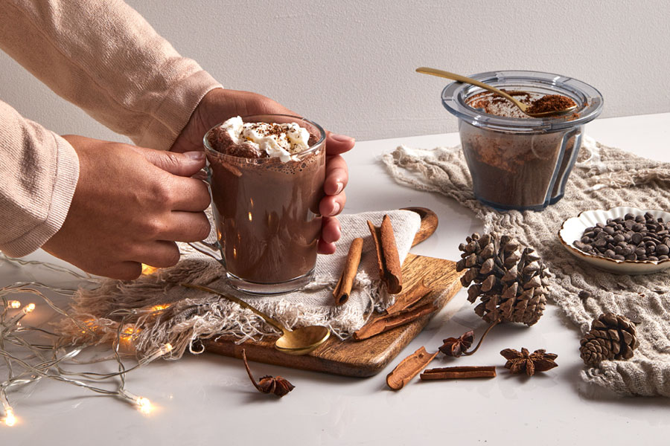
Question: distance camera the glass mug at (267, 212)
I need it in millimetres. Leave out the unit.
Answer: 725

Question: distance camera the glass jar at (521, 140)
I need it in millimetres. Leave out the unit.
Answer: 871

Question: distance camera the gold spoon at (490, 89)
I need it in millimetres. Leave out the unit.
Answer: 909

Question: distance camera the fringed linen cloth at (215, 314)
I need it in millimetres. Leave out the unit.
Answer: 727

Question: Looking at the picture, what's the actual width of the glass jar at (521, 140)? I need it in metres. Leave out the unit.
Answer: 0.131

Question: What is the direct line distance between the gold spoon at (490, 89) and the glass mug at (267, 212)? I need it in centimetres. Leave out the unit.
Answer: 28.4

